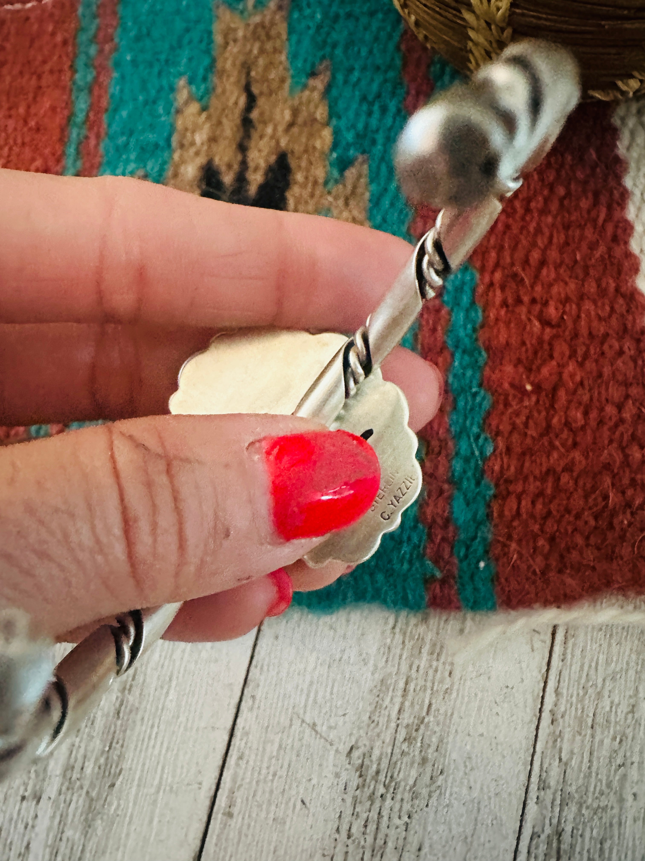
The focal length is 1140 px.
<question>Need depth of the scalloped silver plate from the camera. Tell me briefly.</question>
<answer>That's 0.155 meters.</answer>
